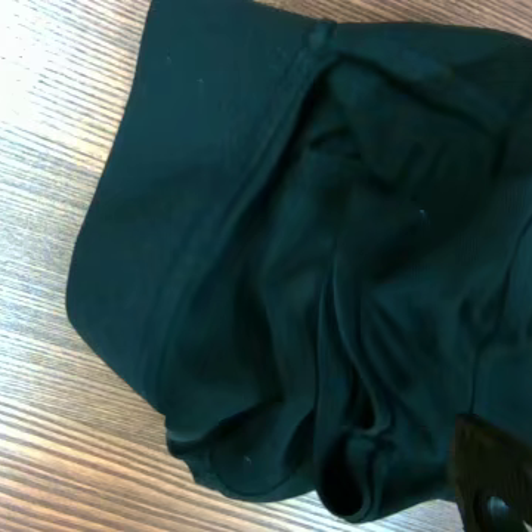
Is the black garment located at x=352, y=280 beyond where the jaws end up after a 20 centimetres advance along their pointing direction? No.
Estimate how far the black garment sits to the left or right of the gripper tips. (Unit: centimetres) Reply in plain English. For the black garment: 6.3 centimetres to the right.
